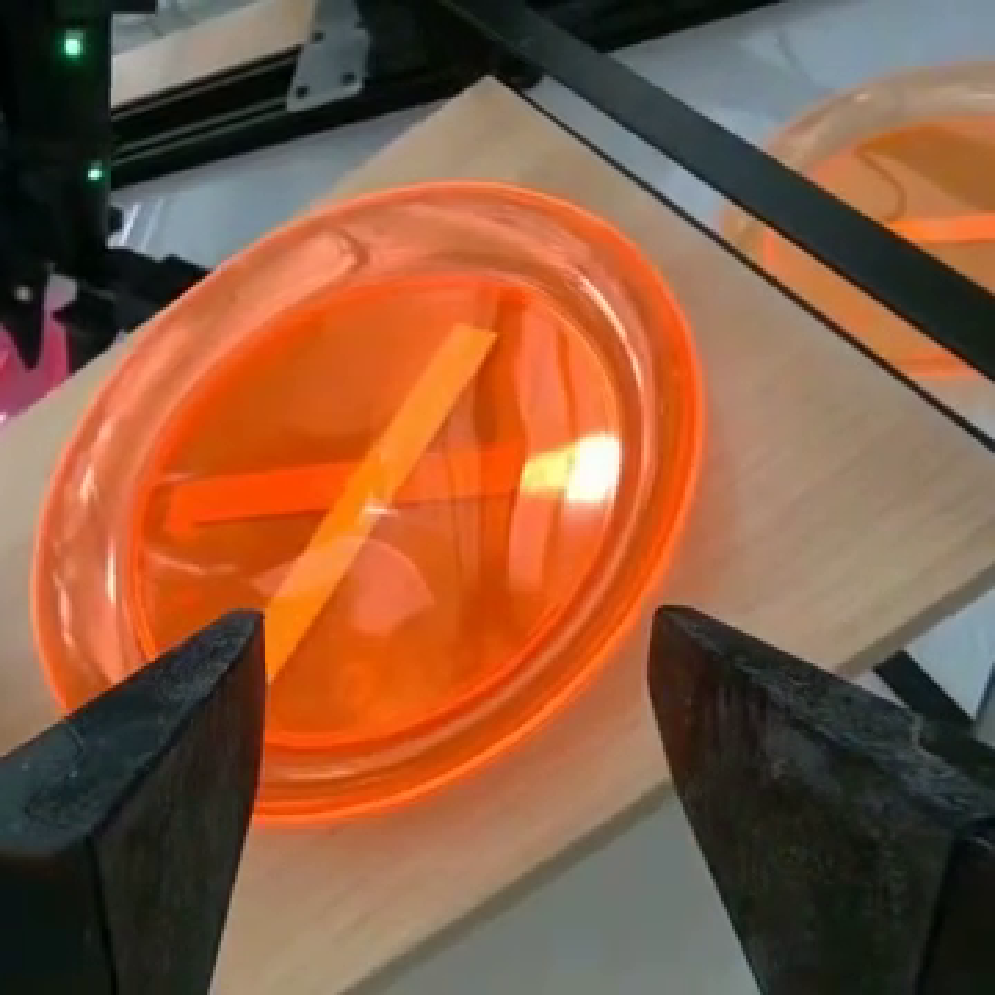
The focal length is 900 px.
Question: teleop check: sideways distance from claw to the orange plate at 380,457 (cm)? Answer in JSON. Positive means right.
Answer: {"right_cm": -1.1}

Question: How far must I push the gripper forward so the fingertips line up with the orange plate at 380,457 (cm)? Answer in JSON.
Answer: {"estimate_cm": 10.2}

